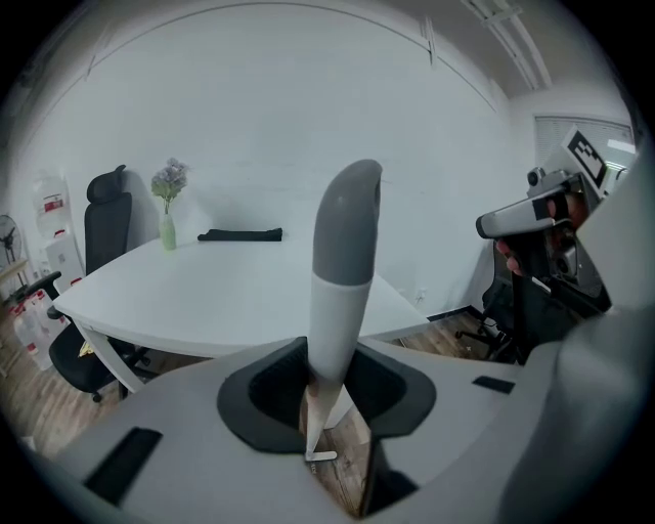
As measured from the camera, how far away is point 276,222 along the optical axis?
2.256ft

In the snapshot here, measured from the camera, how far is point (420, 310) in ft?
4.040

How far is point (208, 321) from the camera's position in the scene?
207mm

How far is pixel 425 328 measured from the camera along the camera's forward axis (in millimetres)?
251

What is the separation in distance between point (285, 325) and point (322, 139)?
0.735m

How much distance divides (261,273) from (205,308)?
159 mm

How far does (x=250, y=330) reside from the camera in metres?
0.212

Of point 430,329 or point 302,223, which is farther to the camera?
point 430,329

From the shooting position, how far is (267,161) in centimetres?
57.2

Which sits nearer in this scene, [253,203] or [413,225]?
[253,203]

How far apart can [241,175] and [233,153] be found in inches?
4.20

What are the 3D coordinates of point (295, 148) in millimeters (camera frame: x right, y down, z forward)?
(-130, -490, 575)

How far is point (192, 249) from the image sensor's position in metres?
0.457

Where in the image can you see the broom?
[346,255]

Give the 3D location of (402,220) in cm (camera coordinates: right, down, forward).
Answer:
(44.9, -24.0, 82.4)

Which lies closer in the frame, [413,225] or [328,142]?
[328,142]

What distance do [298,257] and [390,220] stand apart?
0.593 m

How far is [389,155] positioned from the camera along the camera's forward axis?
0.659m
